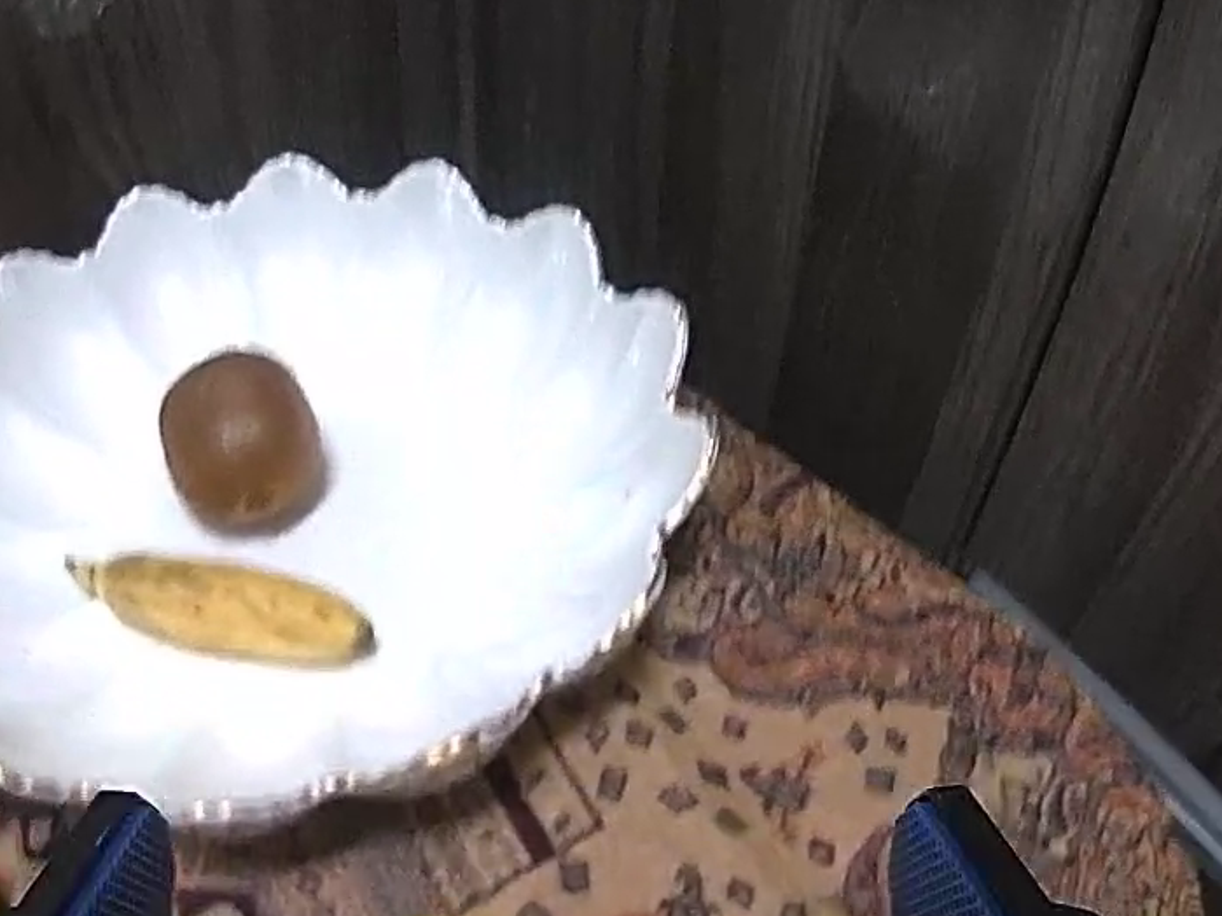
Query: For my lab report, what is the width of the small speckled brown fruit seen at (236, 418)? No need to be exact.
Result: about 0.05 metres
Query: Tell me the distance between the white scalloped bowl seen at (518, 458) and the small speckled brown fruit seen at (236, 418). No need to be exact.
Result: about 0.10 metres
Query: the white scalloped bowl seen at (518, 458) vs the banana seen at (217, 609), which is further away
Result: the white scalloped bowl
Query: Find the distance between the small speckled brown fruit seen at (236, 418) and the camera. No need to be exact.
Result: about 0.35 metres
